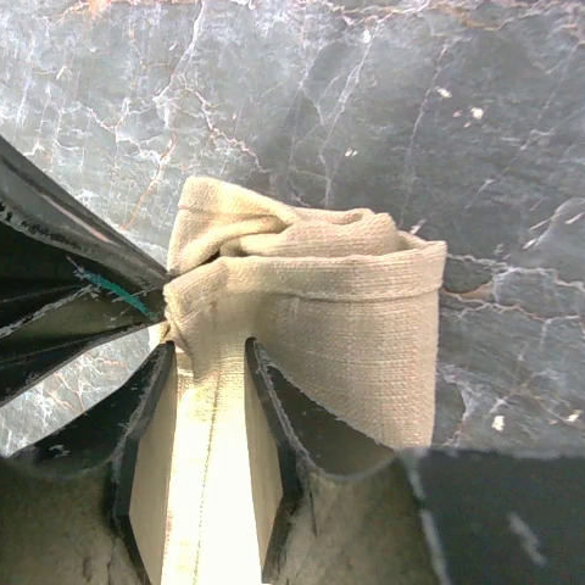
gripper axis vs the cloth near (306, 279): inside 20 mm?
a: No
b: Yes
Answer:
a
